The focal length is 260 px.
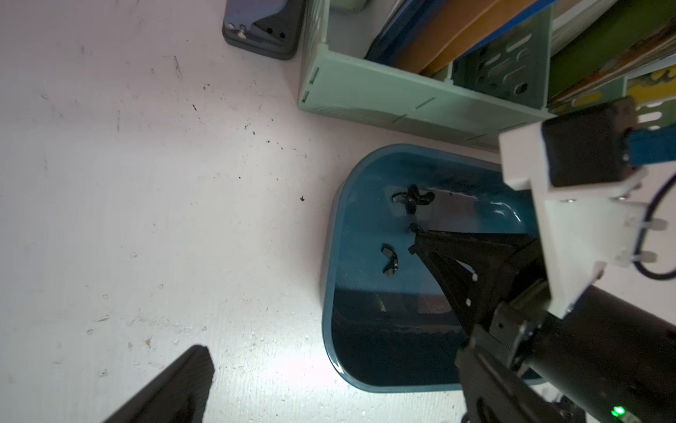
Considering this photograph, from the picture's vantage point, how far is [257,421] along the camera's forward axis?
0.743ft

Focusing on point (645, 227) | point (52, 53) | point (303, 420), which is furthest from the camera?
point (303, 420)

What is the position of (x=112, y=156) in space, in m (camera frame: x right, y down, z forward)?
(-0.164, -0.037, 0.190)

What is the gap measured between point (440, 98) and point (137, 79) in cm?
21.6

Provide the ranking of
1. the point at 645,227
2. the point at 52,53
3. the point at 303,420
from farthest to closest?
the point at 303,420 → the point at 52,53 → the point at 645,227

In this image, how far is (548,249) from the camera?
0.449 ft

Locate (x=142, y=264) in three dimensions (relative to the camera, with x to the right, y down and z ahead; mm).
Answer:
(-148, 38, 198)

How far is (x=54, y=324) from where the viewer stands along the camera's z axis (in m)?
0.18

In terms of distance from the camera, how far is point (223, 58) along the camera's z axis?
0.681ft

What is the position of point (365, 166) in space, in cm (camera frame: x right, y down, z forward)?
(1.9, -3.0, 18.8)

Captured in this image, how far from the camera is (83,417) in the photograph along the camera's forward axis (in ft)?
0.63

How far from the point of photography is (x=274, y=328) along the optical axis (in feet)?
0.75

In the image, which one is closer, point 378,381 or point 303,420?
point 378,381

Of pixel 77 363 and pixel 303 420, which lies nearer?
pixel 77 363

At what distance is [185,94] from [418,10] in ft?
0.57

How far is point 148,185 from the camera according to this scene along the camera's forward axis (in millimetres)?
197

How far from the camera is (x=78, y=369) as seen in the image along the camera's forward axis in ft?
0.62

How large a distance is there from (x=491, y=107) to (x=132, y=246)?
0.27m

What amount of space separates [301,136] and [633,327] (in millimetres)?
230

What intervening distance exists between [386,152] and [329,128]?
67 millimetres

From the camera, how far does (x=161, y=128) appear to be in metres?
0.20

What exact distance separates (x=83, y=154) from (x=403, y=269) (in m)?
0.27

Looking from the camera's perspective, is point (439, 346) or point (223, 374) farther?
point (439, 346)
